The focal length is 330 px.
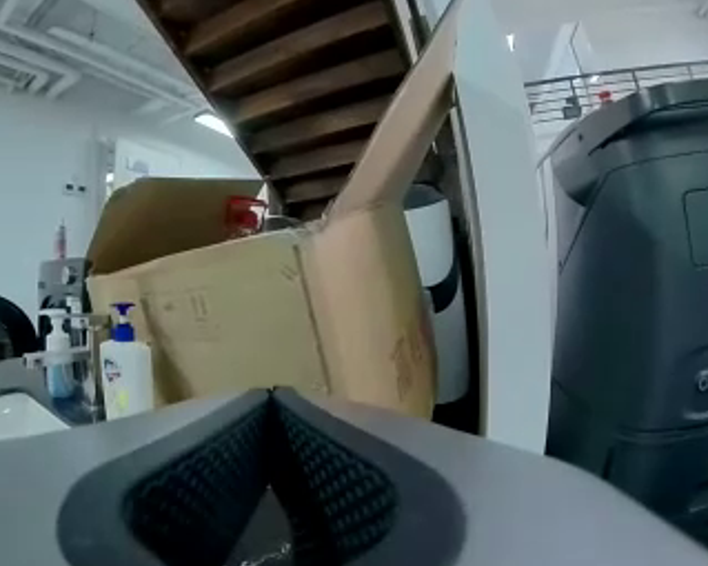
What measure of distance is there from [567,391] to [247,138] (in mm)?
2231

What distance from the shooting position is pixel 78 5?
1173 mm

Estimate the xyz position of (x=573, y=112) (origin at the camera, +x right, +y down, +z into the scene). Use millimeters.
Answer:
(3580, -2501, 4607)

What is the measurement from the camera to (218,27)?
1.395 meters

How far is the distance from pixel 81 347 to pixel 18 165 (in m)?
2.373

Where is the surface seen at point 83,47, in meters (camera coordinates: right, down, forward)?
(-1.680, -1.486, 1.361)

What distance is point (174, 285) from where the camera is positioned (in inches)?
15.65

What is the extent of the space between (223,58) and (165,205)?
1632 millimetres

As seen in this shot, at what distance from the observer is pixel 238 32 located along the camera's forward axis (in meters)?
1.416

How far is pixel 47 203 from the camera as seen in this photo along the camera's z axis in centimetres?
180.3

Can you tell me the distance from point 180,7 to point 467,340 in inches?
84.66

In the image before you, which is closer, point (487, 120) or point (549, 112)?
point (487, 120)

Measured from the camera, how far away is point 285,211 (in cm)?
261.9

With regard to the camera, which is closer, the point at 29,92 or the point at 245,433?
the point at 245,433

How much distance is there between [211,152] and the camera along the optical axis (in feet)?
10.974

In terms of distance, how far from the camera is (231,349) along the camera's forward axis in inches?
15.17

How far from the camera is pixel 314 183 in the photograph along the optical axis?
2.451 metres

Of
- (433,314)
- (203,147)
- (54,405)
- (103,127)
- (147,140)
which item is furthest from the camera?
(203,147)

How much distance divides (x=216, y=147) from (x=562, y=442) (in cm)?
386.9

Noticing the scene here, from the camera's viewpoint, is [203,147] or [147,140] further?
[203,147]

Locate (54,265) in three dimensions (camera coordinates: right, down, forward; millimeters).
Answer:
(-1126, -30, 964)

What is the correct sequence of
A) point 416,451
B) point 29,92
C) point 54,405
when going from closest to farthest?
1. point 416,451
2. point 54,405
3. point 29,92

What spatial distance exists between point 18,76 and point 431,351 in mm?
3002
